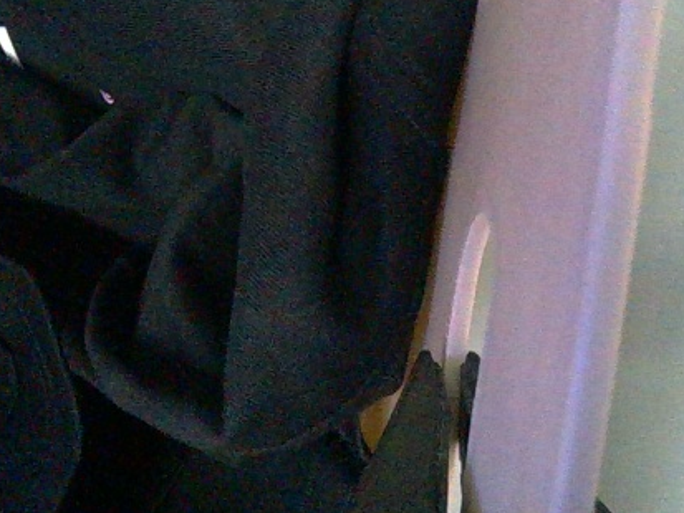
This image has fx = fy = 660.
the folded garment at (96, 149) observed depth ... 8.5 in
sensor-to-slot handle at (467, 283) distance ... 3.9 in
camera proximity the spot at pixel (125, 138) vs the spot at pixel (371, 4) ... the spot at pixel (371, 4)
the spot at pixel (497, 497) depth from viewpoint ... 2.8 in
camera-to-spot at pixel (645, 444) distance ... 10.6 in
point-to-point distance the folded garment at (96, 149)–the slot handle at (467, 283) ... 6.2 in
